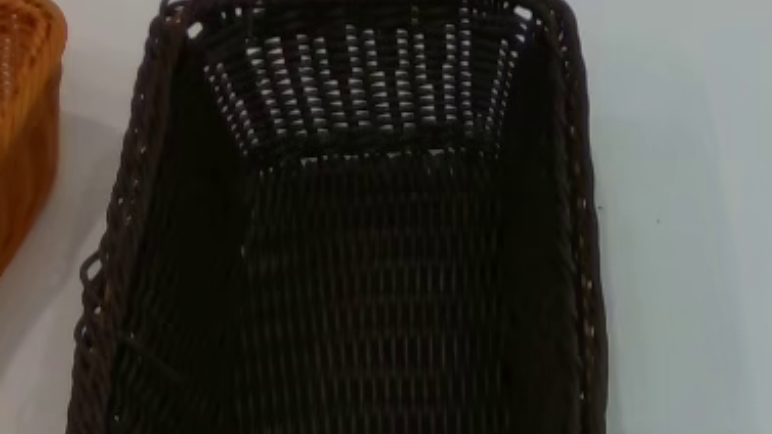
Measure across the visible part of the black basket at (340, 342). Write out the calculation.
True span ~ 20.9 cm
Opposite edges: (100, 243), (600, 302)
Span in the image = sqrt((600 - 100)**2 + (302 - 243)**2) = 503 px
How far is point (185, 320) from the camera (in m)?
0.559
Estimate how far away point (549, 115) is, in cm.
58.4
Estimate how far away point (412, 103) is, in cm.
66.0
